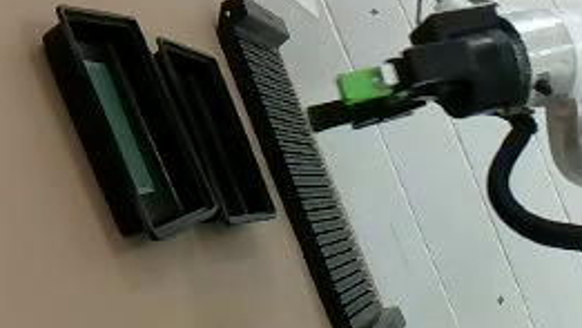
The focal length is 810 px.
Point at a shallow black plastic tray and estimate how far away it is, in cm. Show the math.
Pixel: (159, 168)
Edge pixels: (77, 10), (175, 233)
Apparent size = √((175 - 77)² + (233 - 10)²) = 244 px
Real size ≈ 19.1 cm
Distance = focal length × real size / apparent size = 810 × 19.1 / 244 = 63.4 cm
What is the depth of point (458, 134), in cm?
210.9
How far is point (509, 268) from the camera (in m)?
2.095
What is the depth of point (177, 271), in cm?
64.4
